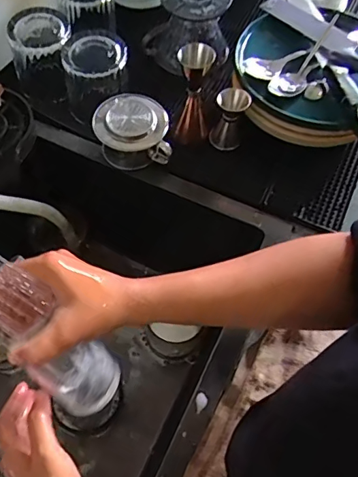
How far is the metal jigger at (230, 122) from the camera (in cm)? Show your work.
Endpoints: (237, 86), (218, 150)
True size ≈ 8.7 cm
Size in pixels = √((237 - 218)² + (150 - 86)²) = 67 px
Focal length ≈ 460 px
Depth = focal length · true size / size in pixels = 460 · 8.7 / 67 = 59.7 cm
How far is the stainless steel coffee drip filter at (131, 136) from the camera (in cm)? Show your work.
Endpoints: (91, 125), (169, 125)
True size ≈ 10.2 cm
Size in pixels = 169 - 91 = 78 px
Depth = focal length · true size / size in pixels = 460 · 10.2 / 78 = 60.2 cm
